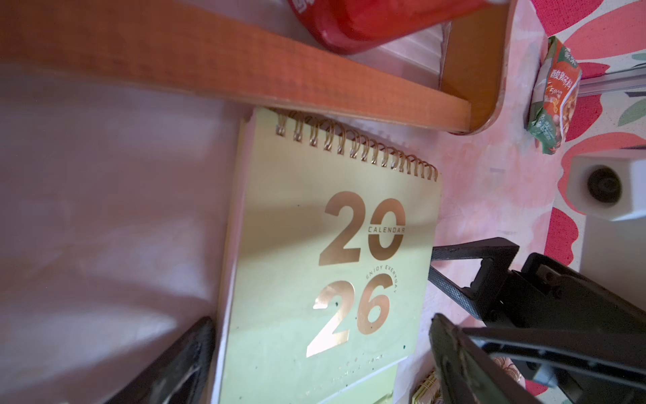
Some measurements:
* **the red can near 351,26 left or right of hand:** Right.
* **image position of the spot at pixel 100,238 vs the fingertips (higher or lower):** Higher.
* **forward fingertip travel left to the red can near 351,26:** 4 cm.
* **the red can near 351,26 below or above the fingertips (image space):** Above.
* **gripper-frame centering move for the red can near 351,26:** 1 cm right, 10 cm up.
